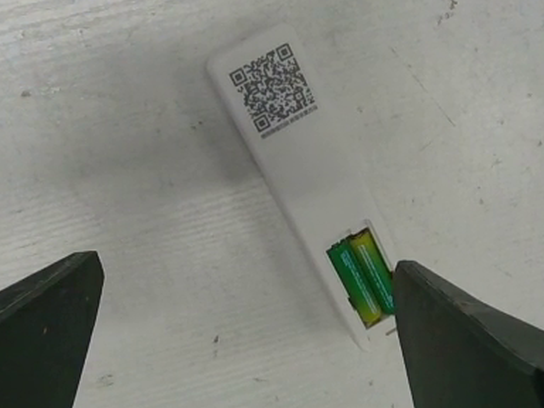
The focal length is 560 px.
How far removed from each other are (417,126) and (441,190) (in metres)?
0.034

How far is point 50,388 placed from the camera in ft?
0.382

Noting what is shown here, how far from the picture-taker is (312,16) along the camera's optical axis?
227 mm

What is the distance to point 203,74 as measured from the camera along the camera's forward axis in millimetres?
223

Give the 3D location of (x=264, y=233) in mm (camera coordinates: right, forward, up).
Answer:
(-4, 249, -13)

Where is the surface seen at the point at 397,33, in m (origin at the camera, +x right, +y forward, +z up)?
(0.053, 0.237, 0.073)

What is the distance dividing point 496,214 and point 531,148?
0.036 metres

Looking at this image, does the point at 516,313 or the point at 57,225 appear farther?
the point at 516,313

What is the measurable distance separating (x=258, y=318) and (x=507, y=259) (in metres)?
0.132

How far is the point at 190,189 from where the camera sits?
23.5 centimetres

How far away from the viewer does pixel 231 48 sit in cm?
20.7

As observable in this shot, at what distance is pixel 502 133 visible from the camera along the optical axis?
26.4 centimetres

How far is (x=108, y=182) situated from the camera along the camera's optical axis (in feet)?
0.742

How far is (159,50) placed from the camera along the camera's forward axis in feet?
0.710

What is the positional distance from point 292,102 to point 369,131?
0.160 ft

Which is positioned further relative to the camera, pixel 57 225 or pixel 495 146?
pixel 495 146

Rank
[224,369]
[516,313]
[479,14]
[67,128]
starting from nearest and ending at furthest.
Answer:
1. [67,128]
2. [479,14]
3. [224,369]
4. [516,313]

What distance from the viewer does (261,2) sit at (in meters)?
0.220

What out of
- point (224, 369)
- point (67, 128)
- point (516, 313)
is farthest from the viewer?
point (516, 313)

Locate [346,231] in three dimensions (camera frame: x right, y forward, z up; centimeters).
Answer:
(3.1, 23.7, -1.2)

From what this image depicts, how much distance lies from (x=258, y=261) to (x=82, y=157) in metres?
0.088

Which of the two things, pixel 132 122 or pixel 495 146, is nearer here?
pixel 132 122
